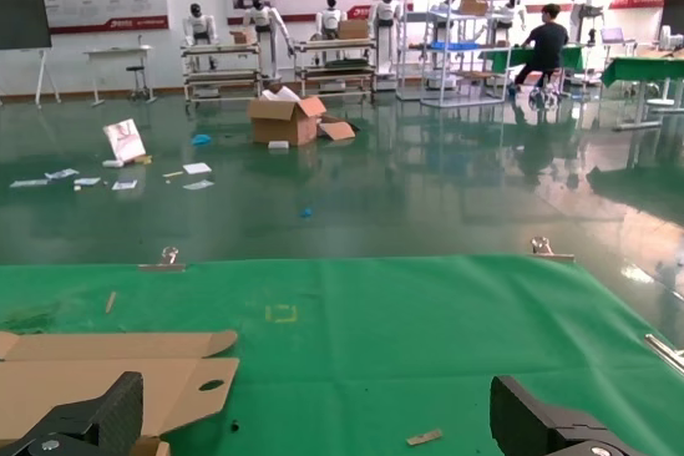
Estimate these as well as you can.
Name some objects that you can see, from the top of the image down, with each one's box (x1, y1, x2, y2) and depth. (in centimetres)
white humanoid robot: [183, 2, 218, 70], 683.8 cm
small white table: [85, 45, 156, 107], 709.1 cm
black stool: [126, 65, 151, 101], 726.9 cm

